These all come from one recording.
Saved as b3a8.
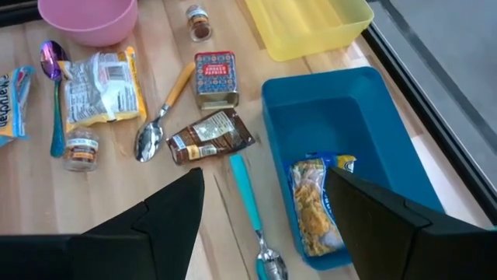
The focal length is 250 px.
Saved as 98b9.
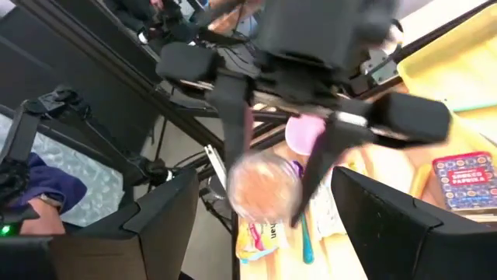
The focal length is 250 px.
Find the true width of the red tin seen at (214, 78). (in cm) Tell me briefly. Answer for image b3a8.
The physical width of the red tin seen at (214, 78) comes out to 6.4 centimeters.
